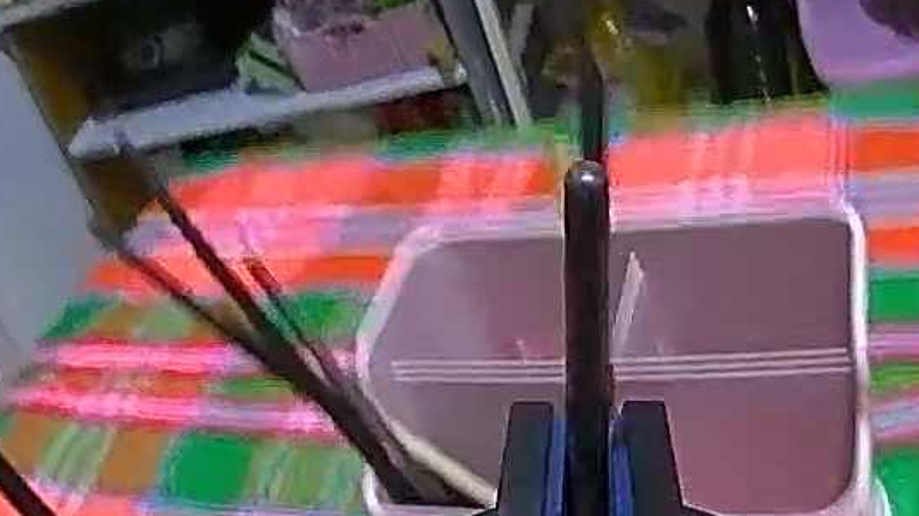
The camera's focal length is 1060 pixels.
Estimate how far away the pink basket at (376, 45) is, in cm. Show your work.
True size ≈ 23.8 cm
Edges: (283, 52), (450, 41)
Size in pixels = √((450 − 283)² + (52 − 41)²) = 167 px
Distance from the camera = focal length × true size ÷ size in pixels = 1060 × 23.8 ÷ 167 = 151.1 cm
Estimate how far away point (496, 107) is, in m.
1.489
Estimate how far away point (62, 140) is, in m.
1.570
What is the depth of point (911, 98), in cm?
60.7
